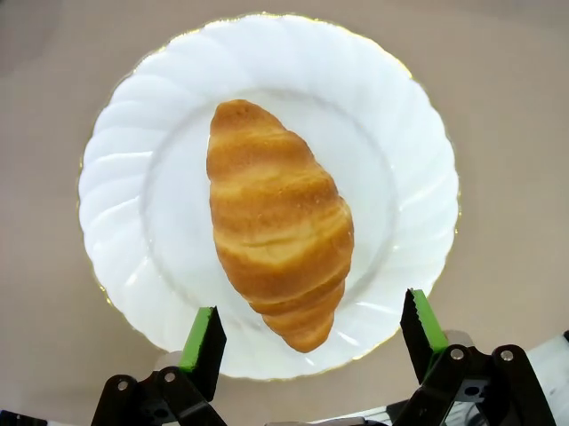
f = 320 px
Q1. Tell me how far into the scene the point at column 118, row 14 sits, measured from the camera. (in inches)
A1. 5.5

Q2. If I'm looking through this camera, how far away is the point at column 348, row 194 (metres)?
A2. 0.177

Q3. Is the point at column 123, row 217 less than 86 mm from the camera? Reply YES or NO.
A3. NO

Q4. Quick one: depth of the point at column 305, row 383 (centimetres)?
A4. 23.5

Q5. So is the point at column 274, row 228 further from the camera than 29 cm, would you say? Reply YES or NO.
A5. NO

